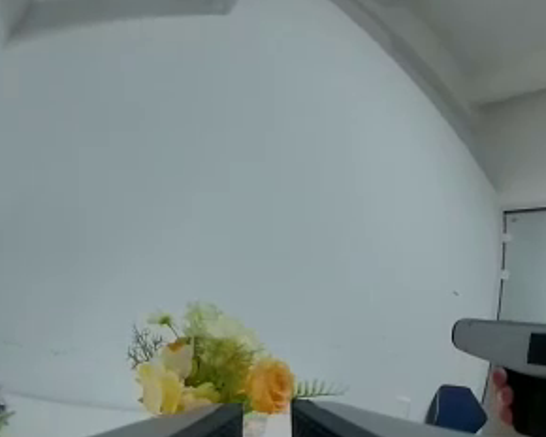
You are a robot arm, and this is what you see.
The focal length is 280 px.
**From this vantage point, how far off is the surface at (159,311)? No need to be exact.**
~66 cm

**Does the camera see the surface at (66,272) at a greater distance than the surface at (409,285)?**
No

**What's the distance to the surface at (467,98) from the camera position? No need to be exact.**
~246 cm

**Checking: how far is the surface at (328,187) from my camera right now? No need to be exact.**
~104 cm

